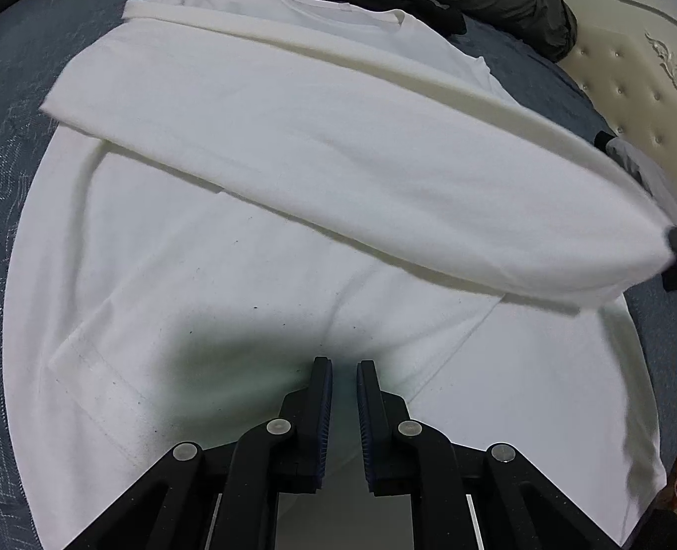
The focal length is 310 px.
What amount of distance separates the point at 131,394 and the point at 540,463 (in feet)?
0.70

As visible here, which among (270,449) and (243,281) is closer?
(270,449)

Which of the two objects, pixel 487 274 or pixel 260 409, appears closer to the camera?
pixel 260 409

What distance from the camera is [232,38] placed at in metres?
0.17

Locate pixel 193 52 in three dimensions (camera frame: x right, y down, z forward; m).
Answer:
(-0.100, -0.155, 0.153)

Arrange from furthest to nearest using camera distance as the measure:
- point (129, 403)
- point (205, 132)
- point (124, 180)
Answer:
point (205, 132)
point (124, 180)
point (129, 403)

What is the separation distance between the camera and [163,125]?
128mm

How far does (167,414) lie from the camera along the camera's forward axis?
0.09 meters

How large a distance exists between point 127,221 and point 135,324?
0.04 metres

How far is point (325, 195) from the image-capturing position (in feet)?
0.46

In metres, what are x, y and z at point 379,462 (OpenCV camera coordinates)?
(0.010, 0.046, 0.065)

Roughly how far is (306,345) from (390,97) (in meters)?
0.15

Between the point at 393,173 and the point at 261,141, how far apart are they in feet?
0.23

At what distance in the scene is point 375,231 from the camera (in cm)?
13.9

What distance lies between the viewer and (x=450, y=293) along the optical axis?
15.0 cm

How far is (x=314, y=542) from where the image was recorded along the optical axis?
0.09m

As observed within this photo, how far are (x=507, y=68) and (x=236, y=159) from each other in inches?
23.54

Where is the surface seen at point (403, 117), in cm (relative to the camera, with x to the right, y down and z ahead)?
(3.7, -9.1, 15.7)

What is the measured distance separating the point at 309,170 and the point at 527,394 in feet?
0.56

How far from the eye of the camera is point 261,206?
0.13 metres

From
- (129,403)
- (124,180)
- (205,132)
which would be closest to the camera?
(129,403)

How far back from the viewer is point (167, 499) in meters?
0.05

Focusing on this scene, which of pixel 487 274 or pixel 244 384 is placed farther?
pixel 487 274
